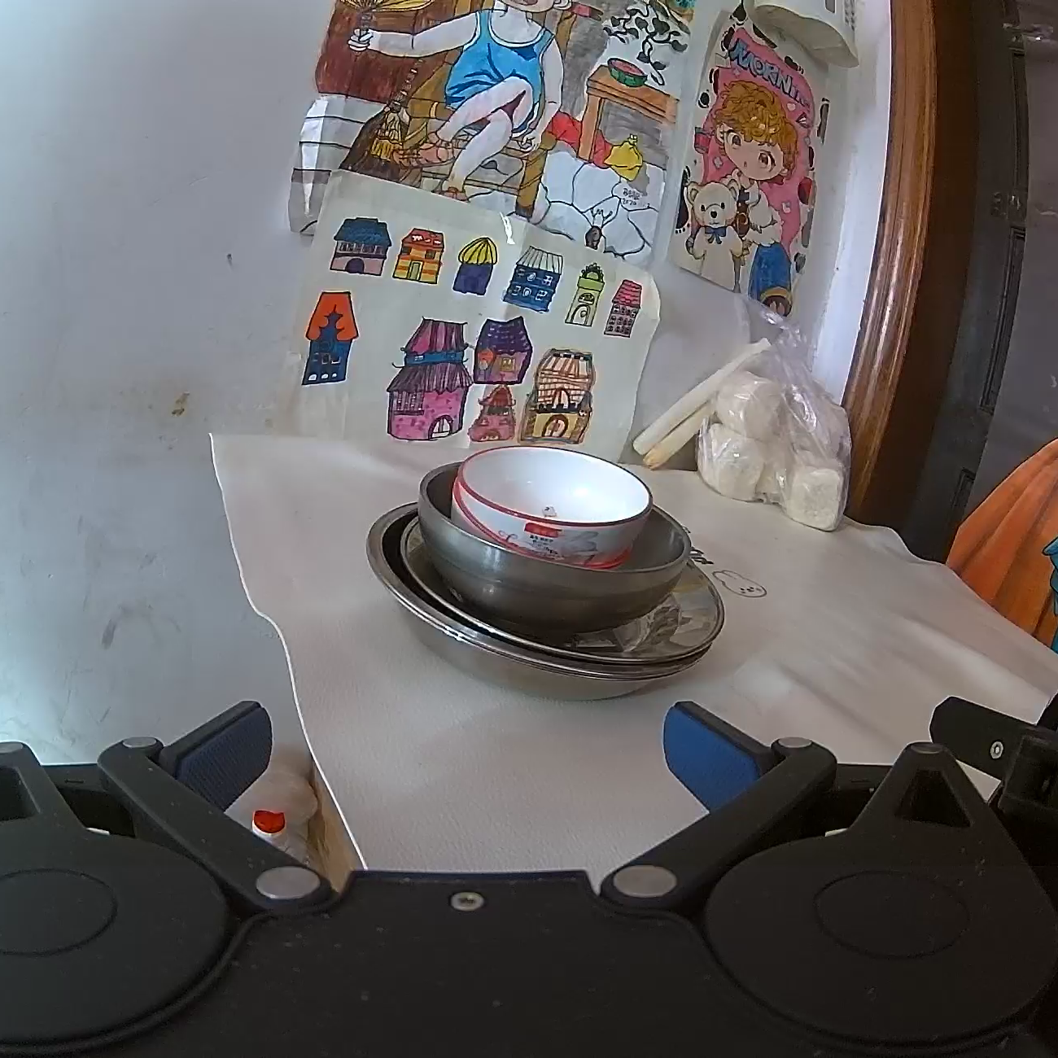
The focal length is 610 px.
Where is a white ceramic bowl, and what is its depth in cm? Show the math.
Position in the image: (544, 523)
Edge pixels: (455, 480), (642, 524)
Size in pixels = sqrt((642 - 455)^2 + (524 - 480)^2) = 192 px
True size: about 8.1 cm
Depth = focal length * true size / size in pixels = 610 * 8.1 / 192 = 25.7 cm
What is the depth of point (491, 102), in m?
0.419
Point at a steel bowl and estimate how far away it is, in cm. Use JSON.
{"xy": [512, 589], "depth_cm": 23.3}
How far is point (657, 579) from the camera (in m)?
0.238
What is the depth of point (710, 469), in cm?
65.1
